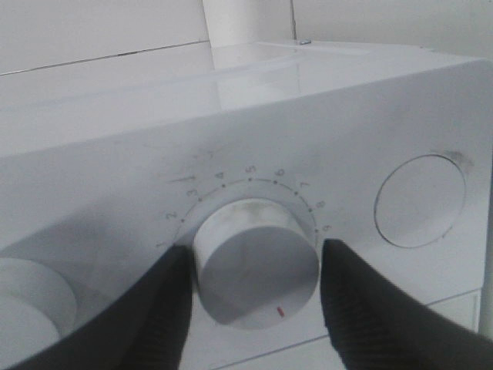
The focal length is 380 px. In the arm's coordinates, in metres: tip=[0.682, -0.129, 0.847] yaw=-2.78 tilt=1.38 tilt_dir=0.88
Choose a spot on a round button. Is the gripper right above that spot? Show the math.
Round button: at (420, 200)
Where the gripper would land: (247, 271)
Gap right in the picture ~ -0.011 m, ignoring height (the point only appears right of the landing spot because of the viewpoint)
Gap up in the picture ~ 0.004 m
Picture right, in the arm's axes = (cos(yaw), sin(yaw)) = (cos(-2.78), sin(-2.78)) = (-0.935, -0.354)
Picture up, in the arm's axes = (-sin(yaw), cos(yaw)) = (0.354, -0.935)
Move = gap right * picture right + gap up * picture up = -0.011 * (-0.935, -0.354) + 0.004 * (0.354, -0.935) = (0.012, 0.000) m
Goal = tip + move = (0.682, -0.129) + (0.012, 0.000) = (0.694, -0.129) m
Distance to move = sqrt(0.012**2 + 0.000**2) = 0.012 m
Lined up (within 0.02 m)? 0.012 < 0.02, so yes
